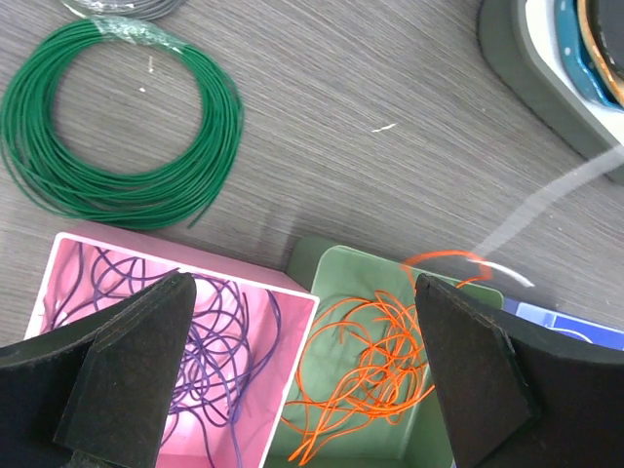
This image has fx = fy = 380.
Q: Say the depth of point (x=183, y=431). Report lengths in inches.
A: 11.5in
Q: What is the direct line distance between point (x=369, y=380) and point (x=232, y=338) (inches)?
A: 5.5in
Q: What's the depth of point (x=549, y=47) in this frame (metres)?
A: 0.340m
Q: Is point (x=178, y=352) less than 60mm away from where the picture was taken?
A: no
